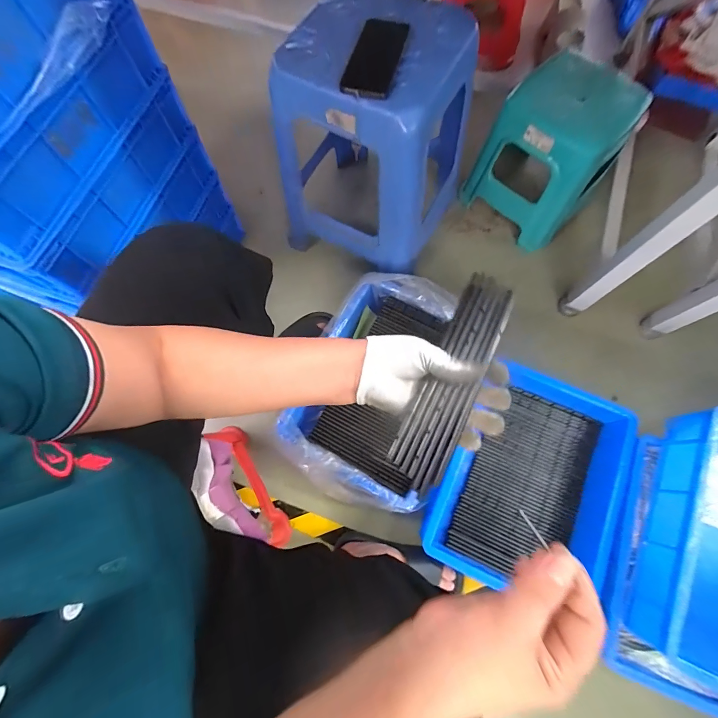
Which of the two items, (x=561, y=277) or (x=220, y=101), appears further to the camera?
(x=220, y=101)

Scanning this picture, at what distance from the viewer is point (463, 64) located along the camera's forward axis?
58.0cm

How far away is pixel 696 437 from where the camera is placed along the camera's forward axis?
2.011 ft

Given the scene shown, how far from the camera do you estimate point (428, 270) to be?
3.176 feet

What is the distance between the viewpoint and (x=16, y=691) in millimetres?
141

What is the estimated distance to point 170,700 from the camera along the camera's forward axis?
0.652ft

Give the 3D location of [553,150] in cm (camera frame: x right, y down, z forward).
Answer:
(40.4, -43.3, 72.5)

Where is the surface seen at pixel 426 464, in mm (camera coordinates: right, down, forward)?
(64, 100, 330)

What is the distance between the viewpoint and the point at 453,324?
1.220ft

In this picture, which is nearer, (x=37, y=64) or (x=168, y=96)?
(x=37, y=64)

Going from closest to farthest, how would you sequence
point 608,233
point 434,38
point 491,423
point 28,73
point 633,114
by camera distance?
point 491,423
point 28,73
point 434,38
point 633,114
point 608,233

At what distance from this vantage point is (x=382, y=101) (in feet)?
1.70

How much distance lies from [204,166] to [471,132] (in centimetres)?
77.0

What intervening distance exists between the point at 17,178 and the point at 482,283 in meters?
0.58

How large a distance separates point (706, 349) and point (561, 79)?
26.05 inches

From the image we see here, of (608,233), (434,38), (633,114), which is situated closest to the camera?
(434,38)

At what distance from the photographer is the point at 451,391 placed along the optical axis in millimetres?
338

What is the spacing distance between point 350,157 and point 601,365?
870mm

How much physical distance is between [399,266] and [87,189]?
1.882 ft

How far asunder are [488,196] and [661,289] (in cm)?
45.1

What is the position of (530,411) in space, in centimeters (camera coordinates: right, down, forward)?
(38.3, 11.7, 77.6)

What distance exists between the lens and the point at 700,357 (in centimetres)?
79.5
